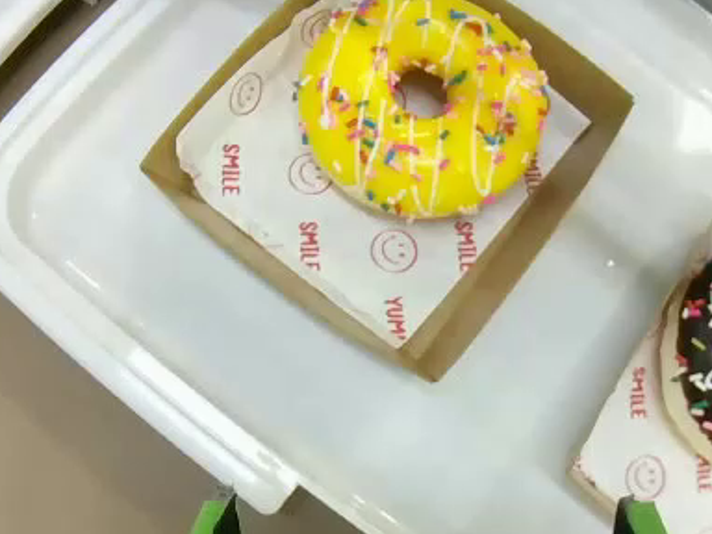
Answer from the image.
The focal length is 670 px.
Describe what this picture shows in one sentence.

A yellow-iced donut with sprinkles sits in a paper-lined cardboard box on a white tray, with part of a dark-iced donut on printed paper at the right edge.

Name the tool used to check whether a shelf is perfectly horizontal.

A spirit level

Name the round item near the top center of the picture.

A donut with yellow icing

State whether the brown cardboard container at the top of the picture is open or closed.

Open

Checking: how far is the surface at (447,154) from my camera right now in m? Round it.

Maybe 0.23 m.

What distance separates the yellow sprinkled donut near (421,102) from the camera in m? Round it.

About 0.26 m.

